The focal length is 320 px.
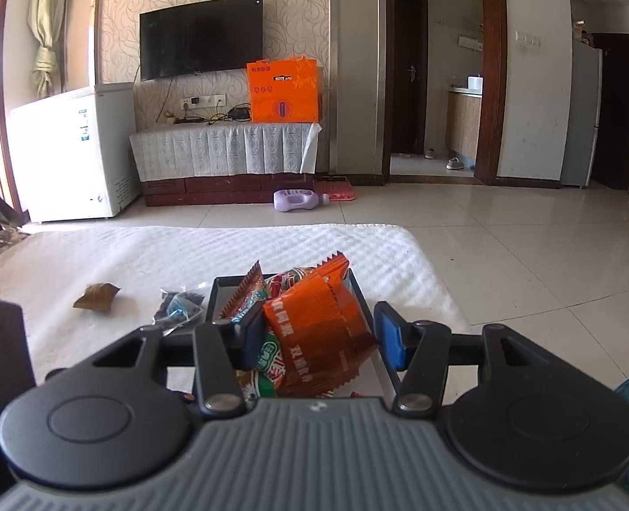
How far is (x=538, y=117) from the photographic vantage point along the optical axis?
2.143 metres

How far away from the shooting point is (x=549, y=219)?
1.796 m

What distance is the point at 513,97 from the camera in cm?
206.9

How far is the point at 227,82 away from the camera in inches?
79.53

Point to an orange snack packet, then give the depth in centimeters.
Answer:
(322, 332), 12.0 centimeters

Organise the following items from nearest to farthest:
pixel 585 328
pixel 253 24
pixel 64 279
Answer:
pixel 64 279, pixel 585 328, pixel 253 24

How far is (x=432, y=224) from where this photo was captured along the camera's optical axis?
1.773 m

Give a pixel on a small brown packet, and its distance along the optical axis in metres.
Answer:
(96, 295), 0.374 metres

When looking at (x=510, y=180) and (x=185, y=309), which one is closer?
(x=185, y=309)

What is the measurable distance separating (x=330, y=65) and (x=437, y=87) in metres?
1.817

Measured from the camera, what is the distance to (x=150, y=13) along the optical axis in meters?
1.635

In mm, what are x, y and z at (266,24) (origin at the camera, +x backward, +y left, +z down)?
(-1828, 342, -1576)

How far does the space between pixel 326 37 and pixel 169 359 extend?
7.764 ft

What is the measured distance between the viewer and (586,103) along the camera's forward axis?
6.733 feet

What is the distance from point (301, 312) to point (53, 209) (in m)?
2.476

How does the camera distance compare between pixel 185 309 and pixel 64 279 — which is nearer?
pixel 185 309

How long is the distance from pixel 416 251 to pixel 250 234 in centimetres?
29.9

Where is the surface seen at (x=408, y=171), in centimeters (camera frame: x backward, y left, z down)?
(-273.4, -83.2, -72.8)

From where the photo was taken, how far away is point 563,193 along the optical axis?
231.0cm
